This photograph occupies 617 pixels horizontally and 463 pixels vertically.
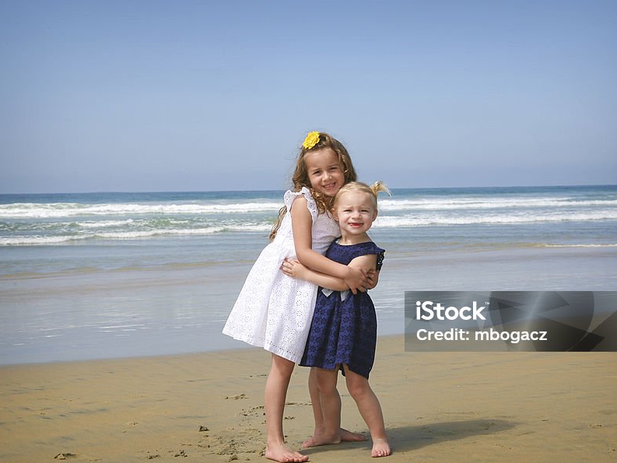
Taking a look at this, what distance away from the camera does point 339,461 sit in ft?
11.1

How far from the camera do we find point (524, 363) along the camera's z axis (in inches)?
216

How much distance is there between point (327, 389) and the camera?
3.66 meters

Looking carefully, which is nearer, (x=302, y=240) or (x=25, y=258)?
(x=302, y=240)

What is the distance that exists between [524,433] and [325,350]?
43.3 inches

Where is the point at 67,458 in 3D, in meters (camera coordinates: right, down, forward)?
(-1.14, 1.07, 3.55)

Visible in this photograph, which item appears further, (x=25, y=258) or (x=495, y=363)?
(x=25, y=258)

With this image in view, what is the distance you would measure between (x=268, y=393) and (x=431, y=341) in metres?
3.08

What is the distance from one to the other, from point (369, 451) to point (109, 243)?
1500 centimetres

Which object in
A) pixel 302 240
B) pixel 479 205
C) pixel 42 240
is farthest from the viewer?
pixel 479 205

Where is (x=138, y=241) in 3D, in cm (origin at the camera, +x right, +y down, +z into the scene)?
(-410, 25, 1814)

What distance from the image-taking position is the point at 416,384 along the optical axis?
4962 millimetres

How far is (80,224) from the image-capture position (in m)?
23.9

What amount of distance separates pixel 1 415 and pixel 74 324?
293 centimetres

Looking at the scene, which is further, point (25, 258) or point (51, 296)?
point (25, 258)

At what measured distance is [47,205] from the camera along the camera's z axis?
33518mm

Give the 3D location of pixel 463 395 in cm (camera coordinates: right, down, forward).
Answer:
(96, 102, 462)

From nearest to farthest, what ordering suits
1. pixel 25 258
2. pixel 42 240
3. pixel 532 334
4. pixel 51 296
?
pixel 532 334, pixel 51 296, pixel 25 258, pixel 42 240

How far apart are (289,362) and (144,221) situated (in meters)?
22.1

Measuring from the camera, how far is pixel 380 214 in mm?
29549

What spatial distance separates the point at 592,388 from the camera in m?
4.60

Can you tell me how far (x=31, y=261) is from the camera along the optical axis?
13.4 metres

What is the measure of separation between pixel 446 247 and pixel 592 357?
9967 mm
